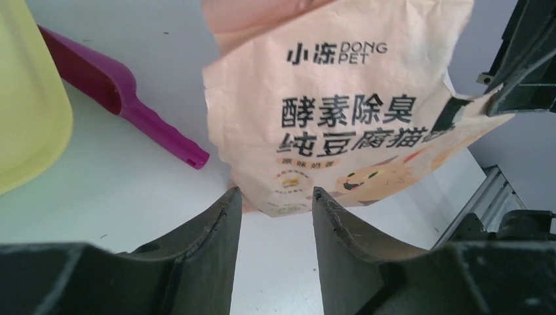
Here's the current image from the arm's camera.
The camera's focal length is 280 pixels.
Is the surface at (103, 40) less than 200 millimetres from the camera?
No
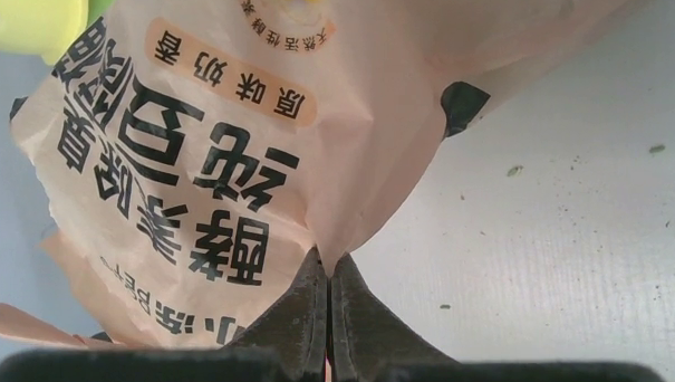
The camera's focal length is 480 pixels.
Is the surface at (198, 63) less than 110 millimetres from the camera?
No
